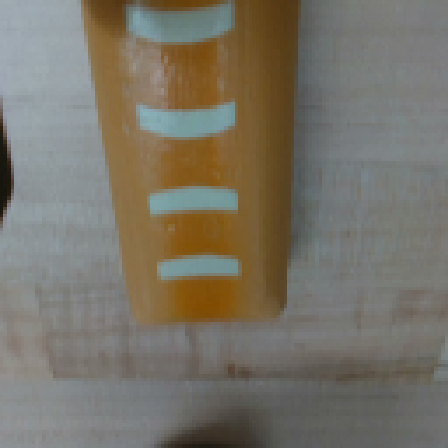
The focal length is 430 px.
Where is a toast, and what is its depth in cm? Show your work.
Position in the image: (201, 159)
Endpoints: (110, 161), (292, 161)
Size in pixels = 292 - 110 = 182 px
Physical size ≈ 4.1 cm
Depth = focal length · physical size / size in pixels = 430 · 4.1 / 182 = 9.7 cm
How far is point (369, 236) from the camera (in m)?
0.128
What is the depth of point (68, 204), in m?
0.123
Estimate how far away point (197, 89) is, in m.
0.085
